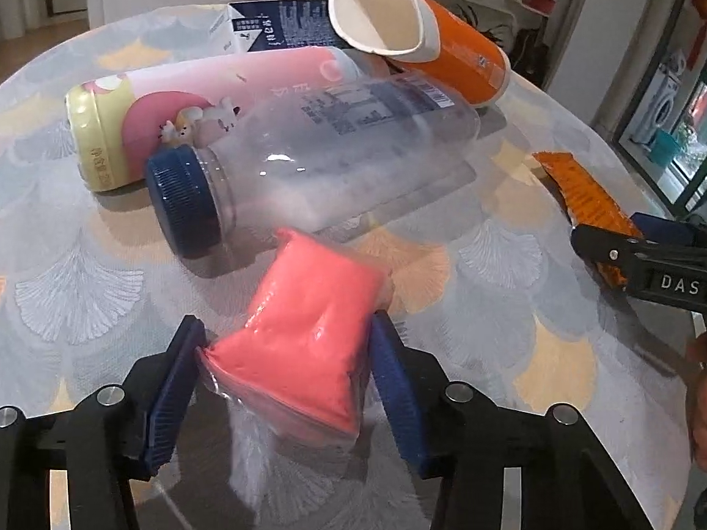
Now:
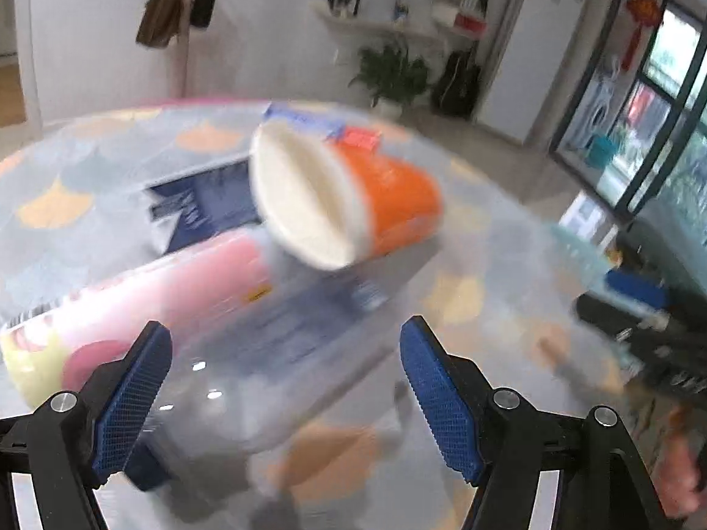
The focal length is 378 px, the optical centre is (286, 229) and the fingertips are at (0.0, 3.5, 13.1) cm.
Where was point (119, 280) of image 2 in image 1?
[198, 63]
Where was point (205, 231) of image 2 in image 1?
[283, 46]
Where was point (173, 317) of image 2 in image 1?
[247, 84]
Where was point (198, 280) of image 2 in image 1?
[273, 65]
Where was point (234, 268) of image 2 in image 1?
[309, 62]
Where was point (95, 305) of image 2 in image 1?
[173, 70]
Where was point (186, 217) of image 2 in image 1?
[266, 35]
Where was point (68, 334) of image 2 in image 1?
[140, 84]
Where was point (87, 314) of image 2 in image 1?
[162, 73]
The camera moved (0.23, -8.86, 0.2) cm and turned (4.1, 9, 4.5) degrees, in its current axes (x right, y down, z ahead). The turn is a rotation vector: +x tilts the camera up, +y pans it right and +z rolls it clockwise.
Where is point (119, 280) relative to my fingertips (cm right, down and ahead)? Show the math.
Match in image 1: (198, 63)
Lens distortion: too large to triangulate
Depth by eye ≈ 16.3 cm
Right of the camera ≈ -7.8 cm
Down from the camera ≈ 2.4 cm
From the fingertips = (right, down, depth) - fingertips = (-7.8, 2.4, 16.3) - (0.0, 3.5, 13.1) = (-7.8, -1.1, 3.2) cm
Is that point where the fingertips would close? no
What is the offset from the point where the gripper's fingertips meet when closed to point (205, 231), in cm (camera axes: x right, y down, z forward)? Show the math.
Match in image 1: (283, 46)
Lens distortion: too large to triangulate
Depth by eye ≈ 19.8 cm
Right of the camera = (x - centre x) · depth / focal length = (205 - 286) · 19.8 / 378 = -4.2 cm
Down from the camera = (y - centre y) · depth / focal length = (231 - 229) · 19.8 / 378 = 0.1 cm
From the fingertips = (right, down, depth) - fingertips = (-4.2, 0.1, 19.8) - (0.0, 3.5, 13.1) = (-4.2, -3.4, 6.7) cm
Is that point where the fingertips would close? no
